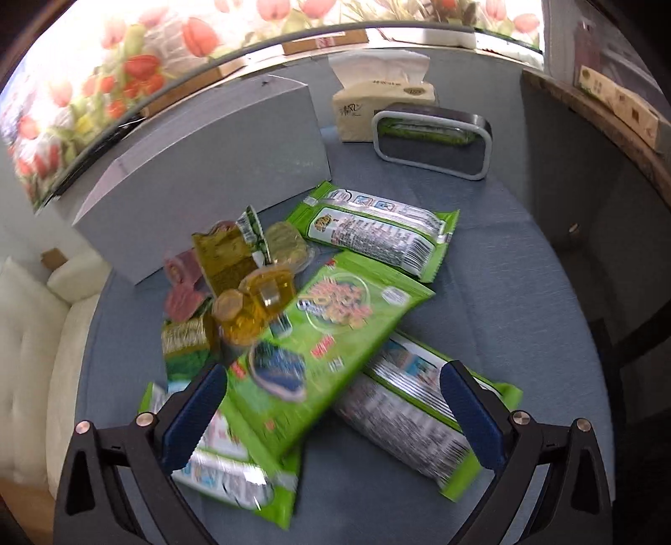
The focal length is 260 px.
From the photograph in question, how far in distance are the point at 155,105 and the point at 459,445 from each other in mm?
764

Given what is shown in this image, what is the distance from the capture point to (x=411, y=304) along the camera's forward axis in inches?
5.89

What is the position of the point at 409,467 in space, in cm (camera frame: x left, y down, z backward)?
(-5.0, 11.2, -12.8)

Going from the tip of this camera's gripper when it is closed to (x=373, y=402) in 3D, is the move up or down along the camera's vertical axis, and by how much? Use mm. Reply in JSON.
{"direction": "down", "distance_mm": 28}

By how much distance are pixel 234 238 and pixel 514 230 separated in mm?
261

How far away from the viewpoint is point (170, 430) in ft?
0.199

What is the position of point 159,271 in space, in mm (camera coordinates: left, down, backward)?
(211, -22, -268)

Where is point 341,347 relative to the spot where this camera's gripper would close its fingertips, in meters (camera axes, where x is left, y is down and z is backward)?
(-0.005, -0.003, -0.017)

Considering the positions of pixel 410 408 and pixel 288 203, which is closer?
pixel 410 408

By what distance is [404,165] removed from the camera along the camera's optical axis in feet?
0.923

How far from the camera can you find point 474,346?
0.525 ft

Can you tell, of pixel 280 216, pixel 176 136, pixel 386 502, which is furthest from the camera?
pixel 176 136

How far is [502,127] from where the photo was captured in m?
0.437

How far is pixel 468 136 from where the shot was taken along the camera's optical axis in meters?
0.206

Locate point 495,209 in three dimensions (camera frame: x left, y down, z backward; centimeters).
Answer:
(-17.2, -8.4, -22.1)

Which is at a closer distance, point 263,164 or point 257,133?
point 257,133

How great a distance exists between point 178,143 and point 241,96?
8.62 inches

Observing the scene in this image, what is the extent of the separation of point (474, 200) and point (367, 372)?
0.697 feet

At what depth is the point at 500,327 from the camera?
16.2 centimetres

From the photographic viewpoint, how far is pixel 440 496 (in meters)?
0.112

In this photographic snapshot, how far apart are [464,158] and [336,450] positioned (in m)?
0.300

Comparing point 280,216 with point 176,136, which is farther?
point 176,136

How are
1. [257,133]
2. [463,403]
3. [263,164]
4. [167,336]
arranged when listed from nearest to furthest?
1. [463,403]
2. [167,336]
3. [257,133]
4. [263,164]

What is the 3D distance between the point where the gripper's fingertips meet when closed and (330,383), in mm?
16

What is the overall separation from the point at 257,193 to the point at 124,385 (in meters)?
0.257

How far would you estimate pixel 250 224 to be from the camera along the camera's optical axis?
7.94 inches

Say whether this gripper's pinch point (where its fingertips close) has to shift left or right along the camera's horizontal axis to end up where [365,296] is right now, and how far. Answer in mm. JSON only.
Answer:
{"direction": "right", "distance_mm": 20}
